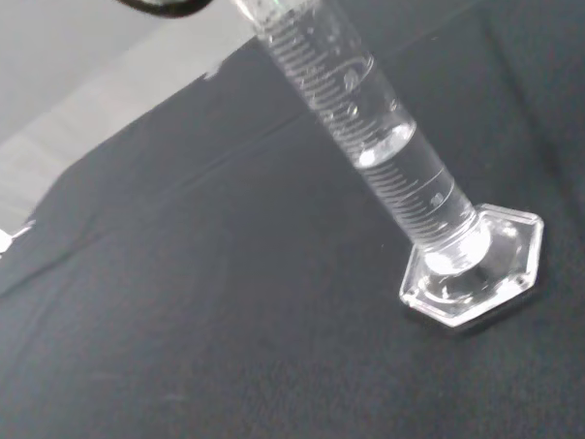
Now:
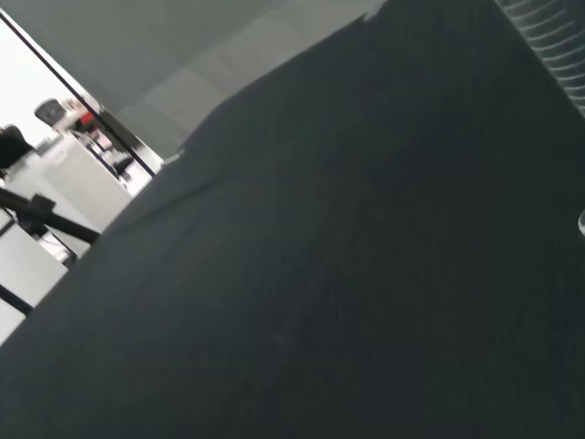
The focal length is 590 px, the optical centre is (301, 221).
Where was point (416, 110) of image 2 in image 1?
[266, 158]
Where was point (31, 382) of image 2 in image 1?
out of view
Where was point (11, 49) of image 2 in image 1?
out of view
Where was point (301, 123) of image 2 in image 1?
[158, 180]
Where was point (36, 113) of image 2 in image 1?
out of view
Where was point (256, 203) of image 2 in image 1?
[122, 263]
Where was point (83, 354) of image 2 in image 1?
out of view
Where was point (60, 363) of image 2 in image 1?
out of view
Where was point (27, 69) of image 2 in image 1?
out of view
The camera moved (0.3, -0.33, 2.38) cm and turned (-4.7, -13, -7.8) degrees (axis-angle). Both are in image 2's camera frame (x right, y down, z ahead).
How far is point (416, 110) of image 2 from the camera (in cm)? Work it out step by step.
Match in image 1: (266, 158)
Lens distortion: small
Corrected for the turn = (266, 158) rotated by (4.7, 13, 7.8) degrees = (413, 112)
Parallax in x = 413 − 416 = -3 px, too small to triangulate
Depth by eye ≈ 42.9 cm
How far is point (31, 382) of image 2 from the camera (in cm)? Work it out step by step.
Match in image 1: out of view, so can't triangulate
Depth by eye ≈ 50.5 cm
